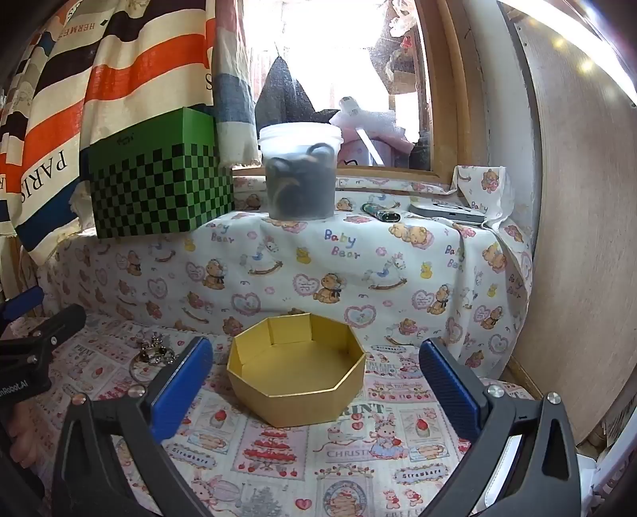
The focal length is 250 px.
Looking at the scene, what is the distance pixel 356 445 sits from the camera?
14.7cm

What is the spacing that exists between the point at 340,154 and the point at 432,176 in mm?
167

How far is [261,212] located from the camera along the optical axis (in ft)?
0.996

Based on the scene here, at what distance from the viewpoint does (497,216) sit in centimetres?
24.2

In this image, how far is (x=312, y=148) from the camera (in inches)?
8.83

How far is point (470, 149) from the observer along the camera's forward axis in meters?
0.297

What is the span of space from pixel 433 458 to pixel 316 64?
0.956 meters

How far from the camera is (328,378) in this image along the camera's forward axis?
0.222m

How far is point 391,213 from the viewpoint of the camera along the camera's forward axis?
0.250 m

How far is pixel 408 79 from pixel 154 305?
113.5 centimetres

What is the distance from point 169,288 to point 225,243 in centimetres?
11.2

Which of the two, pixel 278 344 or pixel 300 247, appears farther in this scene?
pixel 278 344

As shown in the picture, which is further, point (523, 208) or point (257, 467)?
point (523, 208)

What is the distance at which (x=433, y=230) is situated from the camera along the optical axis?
0.762 feet

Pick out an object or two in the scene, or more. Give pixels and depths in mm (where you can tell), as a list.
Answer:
- gold box (297,372): 231 mm
- clear plastic tub (299,175)
- jewelry (153,352): 242 mm
- lighter (380,213): 258 mm

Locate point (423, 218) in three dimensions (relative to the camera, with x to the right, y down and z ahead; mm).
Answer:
(116, -54, 246)

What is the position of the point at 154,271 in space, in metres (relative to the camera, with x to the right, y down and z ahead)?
(-0.213, 0.005, 0.268)

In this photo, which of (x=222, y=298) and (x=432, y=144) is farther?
(x=432, y=144)
